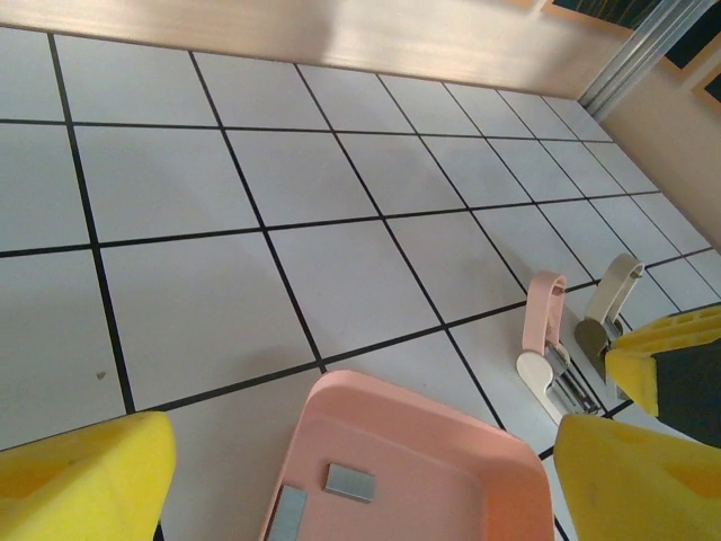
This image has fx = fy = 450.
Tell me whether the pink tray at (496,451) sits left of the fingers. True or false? false
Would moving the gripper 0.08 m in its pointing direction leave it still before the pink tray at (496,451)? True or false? true
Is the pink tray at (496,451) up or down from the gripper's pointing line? down
